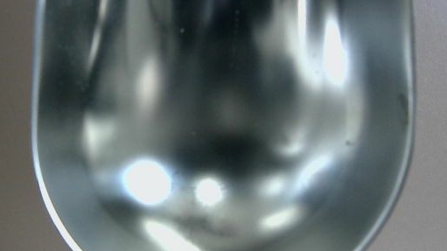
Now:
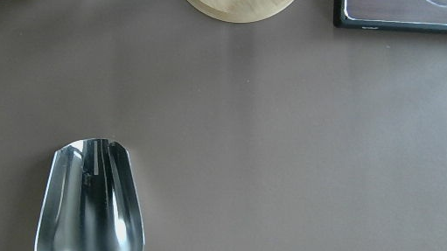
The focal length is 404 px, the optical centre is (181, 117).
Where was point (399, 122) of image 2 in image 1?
out of view
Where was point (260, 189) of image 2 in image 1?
out of view
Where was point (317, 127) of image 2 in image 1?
out of view
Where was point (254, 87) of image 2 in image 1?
out of view
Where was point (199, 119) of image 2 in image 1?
out of view
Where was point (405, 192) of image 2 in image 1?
out of view
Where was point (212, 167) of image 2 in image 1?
out of view
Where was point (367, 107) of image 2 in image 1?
out of view
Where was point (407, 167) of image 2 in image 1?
out of view
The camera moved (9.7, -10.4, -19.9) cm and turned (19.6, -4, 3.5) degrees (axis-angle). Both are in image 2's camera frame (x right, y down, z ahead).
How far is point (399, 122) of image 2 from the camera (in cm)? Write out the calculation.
Match in image 1: out of view, so can't triangulate
Estimated depth ≈ 40.3 cm
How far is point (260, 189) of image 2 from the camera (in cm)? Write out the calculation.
Match in image 1: out of view, so can't triangulate
Estimated depth ≈ 39.9 cm
